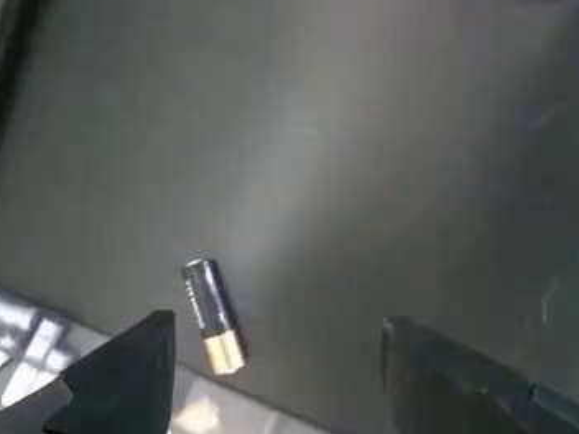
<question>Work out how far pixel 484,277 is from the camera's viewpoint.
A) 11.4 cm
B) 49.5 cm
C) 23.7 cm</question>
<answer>C</answer>
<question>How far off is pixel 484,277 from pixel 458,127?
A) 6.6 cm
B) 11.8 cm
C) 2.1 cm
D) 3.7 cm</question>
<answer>A</answer>
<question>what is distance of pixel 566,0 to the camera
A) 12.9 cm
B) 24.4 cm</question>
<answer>B</answer>
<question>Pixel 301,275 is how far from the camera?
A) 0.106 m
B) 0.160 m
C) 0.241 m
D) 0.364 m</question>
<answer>C</answer>
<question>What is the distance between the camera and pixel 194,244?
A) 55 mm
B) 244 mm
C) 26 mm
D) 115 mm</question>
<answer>B</answer>
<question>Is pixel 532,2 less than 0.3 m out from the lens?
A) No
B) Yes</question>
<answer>B</answer>
